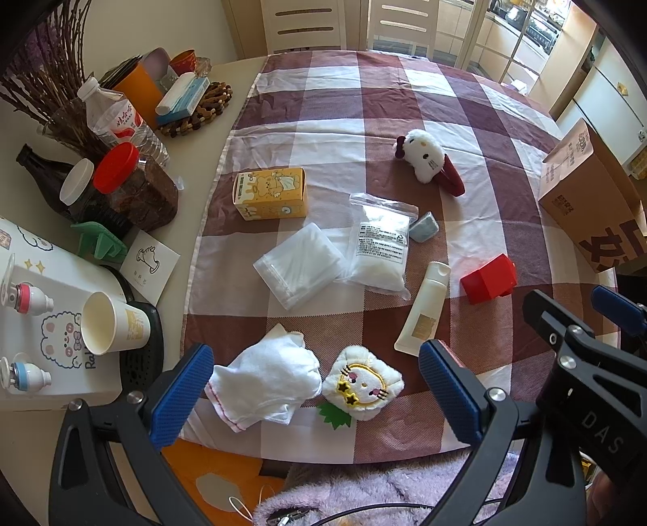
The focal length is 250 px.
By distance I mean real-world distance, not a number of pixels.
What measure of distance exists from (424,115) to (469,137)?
0.095m

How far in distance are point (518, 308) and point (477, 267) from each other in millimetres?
95

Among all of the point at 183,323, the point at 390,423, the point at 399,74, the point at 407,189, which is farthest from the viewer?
the point at 399,74

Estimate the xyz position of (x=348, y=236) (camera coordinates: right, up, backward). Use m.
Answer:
(0.040, 0.042, -0.309)

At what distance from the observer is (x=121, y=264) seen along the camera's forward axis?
12.84 inches

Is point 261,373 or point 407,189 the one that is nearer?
point 261,373

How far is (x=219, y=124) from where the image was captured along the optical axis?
1.265ft

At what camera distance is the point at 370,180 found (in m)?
0.330

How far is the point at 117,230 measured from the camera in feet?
1.048

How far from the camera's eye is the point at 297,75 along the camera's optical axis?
41.8 cm

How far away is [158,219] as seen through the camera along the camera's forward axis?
0.316 metres

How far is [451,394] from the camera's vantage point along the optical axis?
7.5 centimetres

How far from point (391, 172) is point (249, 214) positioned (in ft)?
0.688

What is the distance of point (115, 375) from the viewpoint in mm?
274

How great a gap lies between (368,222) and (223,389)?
9.71 inches

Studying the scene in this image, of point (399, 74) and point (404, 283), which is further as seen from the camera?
point (399, 74)

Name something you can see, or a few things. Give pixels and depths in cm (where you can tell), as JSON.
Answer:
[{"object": "paper cup", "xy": [111, 324], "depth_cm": 21.0}, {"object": "dark bottle", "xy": [45, 174]}, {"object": "water bottle", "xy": [115, 117]}, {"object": "red-lidded jar", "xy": [138, 186], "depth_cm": 25.4}, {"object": "orange cup", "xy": [140, 91], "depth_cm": 32.9}]

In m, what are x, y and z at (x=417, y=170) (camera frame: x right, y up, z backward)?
(0.142, 0.141, -0.309)
